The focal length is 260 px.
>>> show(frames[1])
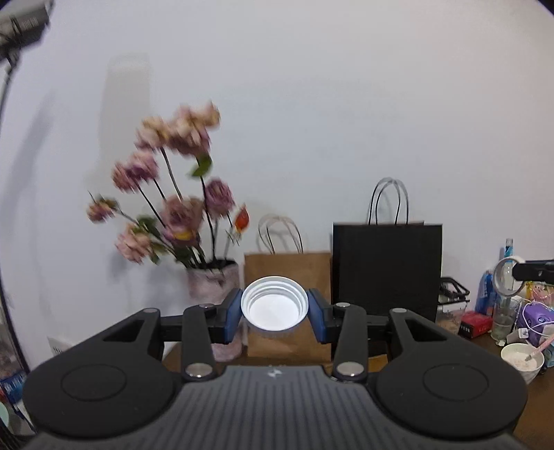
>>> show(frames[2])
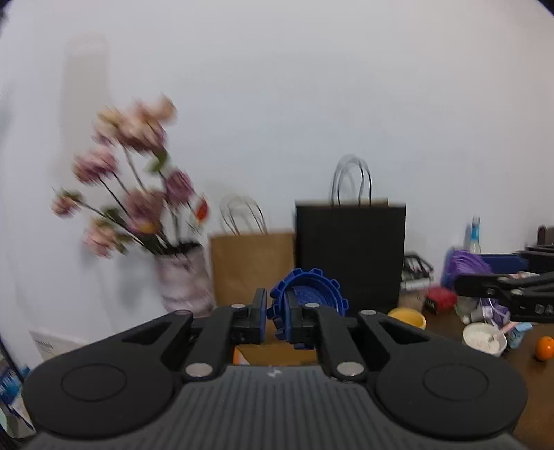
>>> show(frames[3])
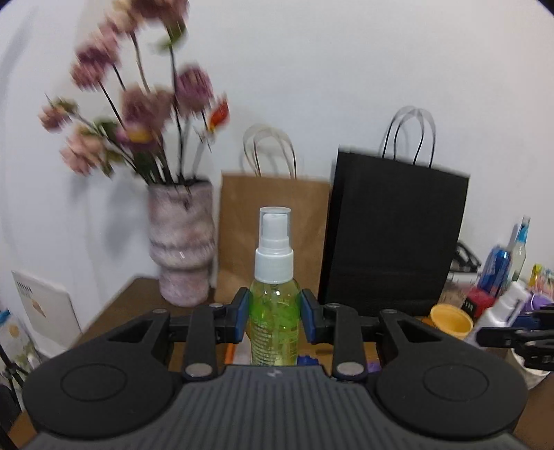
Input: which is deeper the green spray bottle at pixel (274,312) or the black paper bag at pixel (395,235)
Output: the black paper bag
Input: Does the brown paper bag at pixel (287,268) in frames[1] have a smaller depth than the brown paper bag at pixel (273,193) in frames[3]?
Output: no
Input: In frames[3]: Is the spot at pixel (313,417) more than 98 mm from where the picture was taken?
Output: no
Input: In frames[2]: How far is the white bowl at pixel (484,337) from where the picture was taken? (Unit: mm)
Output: 423 mm
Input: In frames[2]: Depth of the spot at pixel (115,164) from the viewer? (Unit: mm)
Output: 370 mm
